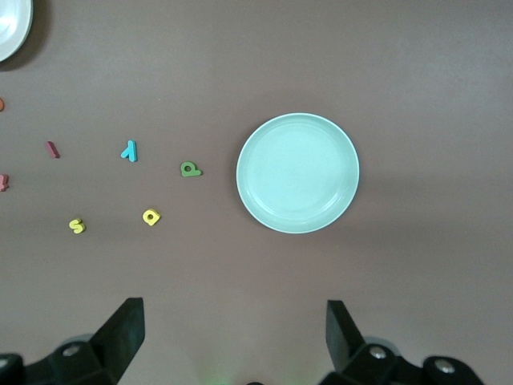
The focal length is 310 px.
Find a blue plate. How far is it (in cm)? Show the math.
Location: (298, 168)
Edge pixels: (236, 173), (358, 173)
Size in the image = 358 - 236 = 122 px
Physical size ≈ 19.7 cm
Depth = focal length · physical size / size in the image = 310 · 19.7 / 122 = 50.1 cm
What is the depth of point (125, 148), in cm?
51.6
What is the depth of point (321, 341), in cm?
61.3
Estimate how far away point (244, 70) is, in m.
0.483
